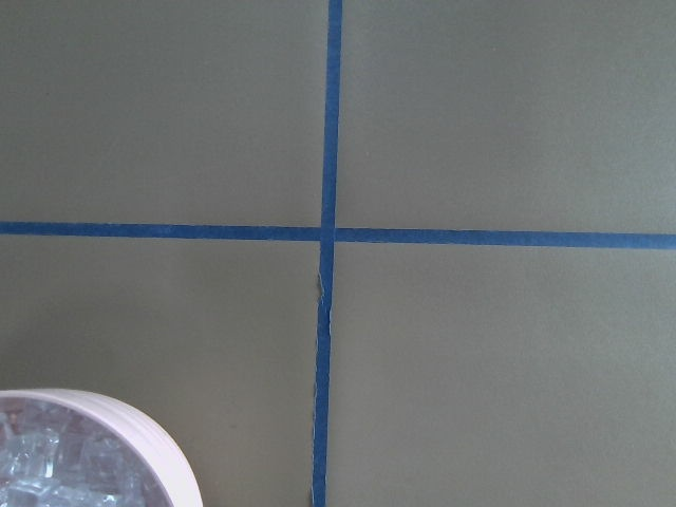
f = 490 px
Q1. what depth is the pink bowl seen at x=160, y=455 at
I need it in inches.
A1. 10.7 inches

Q2. Give the depth of point x=576, y=489 relative to the camera. I need it in inches.
A2. 12.9 inches

Q3. From where this photo was taken, how far away is point x=302, y=158 in inches?
A3. 13.9 inches

